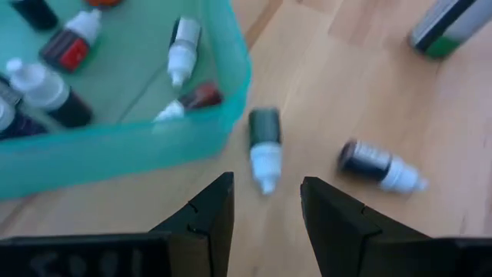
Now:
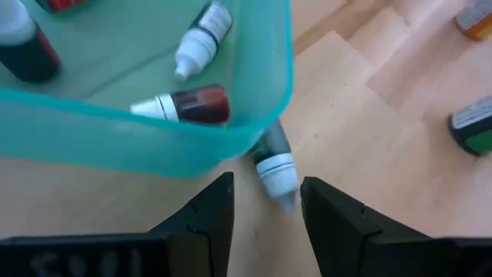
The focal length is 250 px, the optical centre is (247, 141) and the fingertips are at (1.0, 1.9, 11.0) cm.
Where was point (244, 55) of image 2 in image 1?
[219, 49]
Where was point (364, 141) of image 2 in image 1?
[339, 82]
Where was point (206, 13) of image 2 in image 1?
[178, 28]
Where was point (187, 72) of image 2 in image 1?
[181, 79]
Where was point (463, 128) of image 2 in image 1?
[422, 39]
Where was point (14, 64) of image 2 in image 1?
[63, 118]
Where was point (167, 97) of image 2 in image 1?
[174, 103]
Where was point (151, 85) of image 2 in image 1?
[159, 99]
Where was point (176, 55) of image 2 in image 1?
[168, 69]
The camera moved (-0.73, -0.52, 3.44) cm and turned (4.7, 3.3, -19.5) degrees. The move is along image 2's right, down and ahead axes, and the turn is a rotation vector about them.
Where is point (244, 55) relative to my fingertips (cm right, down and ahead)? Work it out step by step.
In image 1: (219, 49)
Lens distortion: small, but the shift is too small to rely on once the turn is undone
Depth by eye ~ 13.3 cm
Right of the camera = (x - centre x) * depth / focal length = (244 - 247) * 13.3 / 250 = -0.2 cm
Down from the camera = (y - centre y) * depth / focal length = (55 - 141) * 13.3 / 250 = -4.6 cm
Offset = (right, down, depth) - fingertips = (-0.2, -4.6, 13.3) - (1.0, 1.9, 11.0) = (-1.2, -6.5, 2.3) cm
Between the fingers? no
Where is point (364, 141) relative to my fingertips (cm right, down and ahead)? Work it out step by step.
In image 1: (339, 82)
Lens distortion: small
With the camera's turn undone = (339, 82) rotated by (-4.7, -3.3, 19.5) degrees = (333, 134)
Shift in x = 333 - 364 = -31 px
Pixels from centre = 333 - 247 = 86 px
Depth = (focal length * move right - pixels from centre * move ahead) / shift = (250 * (-0.73) - 86 * 3.44) / (-31) = (-182.5 - 295.84) / (-31) = -478.34 / (-31) = 15.4 cm
Right of the camera = (x - centre x) * depth / focal length = (364 - 247) * 15.4 / 250 = 7.2 cm
Down from the camera = (y - centre y) * depth / focal length = (141 - 141) * 15.4 / 250 = 0.0 cm
Offset = (right, down, depth) - fingertips = (7.2, 0.0, 15.4) - (1.0, 1.9, 11.0) = (6.2, -1.9, 4.4) cm
Between the fingers? no
